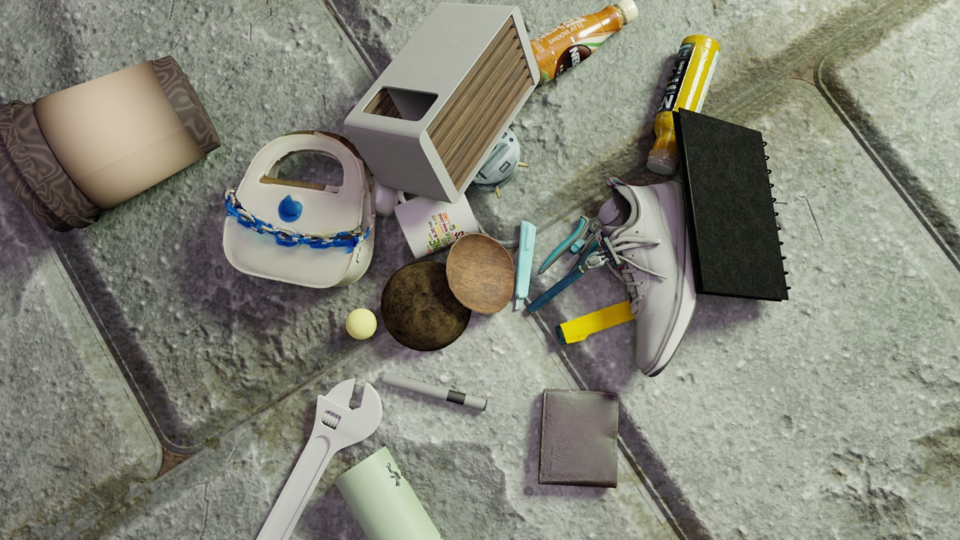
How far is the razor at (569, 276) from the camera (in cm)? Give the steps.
Edge pixels: (531, 312), (600, 246)
Real span across the line of sight ≈ 12.0 cm
Apparent span = √((600 − 531)² + (312 − 246)²) = 95 px
Focal length ≈ 690 px
Depth = focal length × real span ÷ apparent span = 690 × 12.0 ÷ 95 = 87.2 cm
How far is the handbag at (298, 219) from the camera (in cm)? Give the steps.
Edge pixels: (308, 130), (309, 287)
Real span across the line of sight ≈ 19.9 cm
Apparent span = √((309 − 308)² + (287 − 130)²) = 157 px
Depth = focal length × real span ÷ apparent span = 690 × 19.9 ÷ 157 = 87.5 cm
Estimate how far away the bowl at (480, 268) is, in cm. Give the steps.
Edge pixels: (480, 233), (480, 313)
Real span across the line of sight ≈ 10.4 cm
Apparent span = 313 − 233 = 80 px
Depth = focal length × real span ÷ apparent span = 690 × 10.4 ÷ 80 = 89.7 cm
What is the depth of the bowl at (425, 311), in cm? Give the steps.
Edge pixels: (380, 311), (471, 311)
Real span across the line of sight ≈ 11.7 cm
Apparent span = 471 − 380 = 91 px
Depth = focal length × real span ÷ apparent span = 690 × 11.7 ÷ 91 = 88.7 cm
